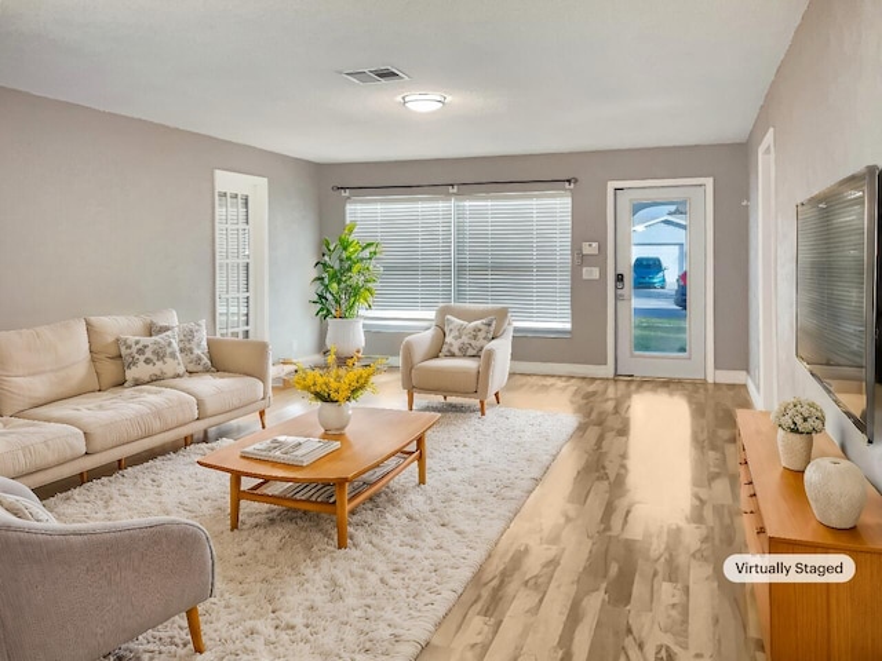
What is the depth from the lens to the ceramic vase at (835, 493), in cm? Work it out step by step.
Opposite edges: (834, 457), (834, 529)
Actual size across the line of sight ≈ 20.2 cm
Size in the image = 529 − 457 = 72 px
Focal length ≈ 690 px
Distance from the camera = focal length × actual size / size in the image = 690 × 20.2 / 72 = 193.6 cm
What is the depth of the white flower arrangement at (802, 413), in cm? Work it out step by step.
Opposite edges: (772, 416), (825, 416)
Actual size across the line of sight ≈ 19.5 cm
Size in the image = 825 − 772 = 53 px
Distance from the camera = focal length × actual size / size in the image = 690 × 19.5 / 53 = 253.9 cm
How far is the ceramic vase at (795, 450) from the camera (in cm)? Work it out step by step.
Opposite edges: (795, 432), (795, 471)
Actual size across the line of sight ≈ 14.4 cm
Size in the image = 471 − 432 = 39 px
Distance from the camera = focal length × actual size / size in the image = 690 × 14.4 / 39 = 254.8 cm
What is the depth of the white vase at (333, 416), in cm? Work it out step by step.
Opposite edges: (317, 416), (351, 416)
Actual size across the line of sight ≈ 18.2 cm
Size in the image = 351 − 317 = 34 px
Distance from the camera = focal length × actual size / size in the image = 690 × 18.2 / 34 = 369.4 cm
